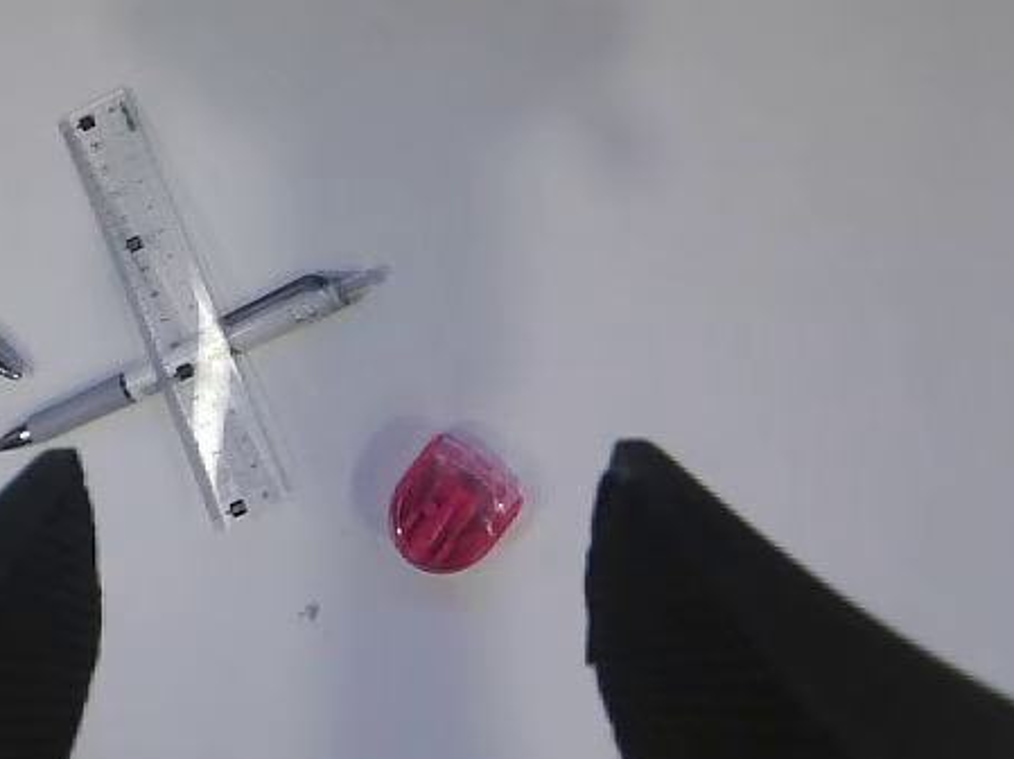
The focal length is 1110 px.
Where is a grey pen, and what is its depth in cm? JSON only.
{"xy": [100, 400], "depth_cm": 39.1}
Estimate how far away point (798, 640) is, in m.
0.079
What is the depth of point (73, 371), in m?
0.402
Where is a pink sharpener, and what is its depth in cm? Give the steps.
Location: (455, 502)
Endpoints: (409, 564), (491, 455)
Size in pixels = sqrt((491 - 409)**2 + (564 - 455)**2) = 136 px
Actual size ~ 4.4 cm
Distance from the camera = focal length * actual size / size in pixels = 1110 * 4.4 / 136 = 35.9 cm
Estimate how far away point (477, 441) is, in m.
0.377
